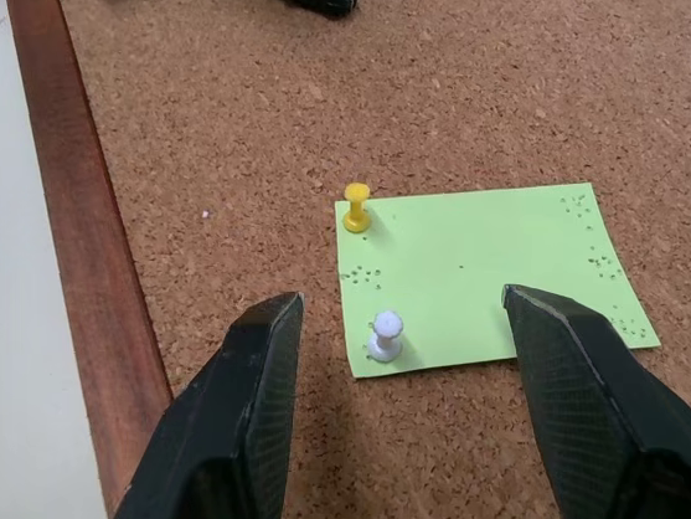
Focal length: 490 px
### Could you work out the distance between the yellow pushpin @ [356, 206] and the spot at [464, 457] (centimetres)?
around 6.7 cm

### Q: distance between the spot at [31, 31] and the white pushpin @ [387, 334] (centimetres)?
around 16.8 cm

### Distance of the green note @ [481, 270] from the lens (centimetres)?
around 13.0 cm

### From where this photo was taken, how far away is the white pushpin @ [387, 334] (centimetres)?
around 10.6 cm

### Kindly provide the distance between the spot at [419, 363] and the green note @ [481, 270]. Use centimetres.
around 3.2 cm

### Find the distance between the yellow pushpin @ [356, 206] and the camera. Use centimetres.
around 13.1 cm

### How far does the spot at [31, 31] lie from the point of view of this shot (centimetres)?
around 17.3 cm

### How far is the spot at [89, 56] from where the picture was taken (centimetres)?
around 17.0 cm

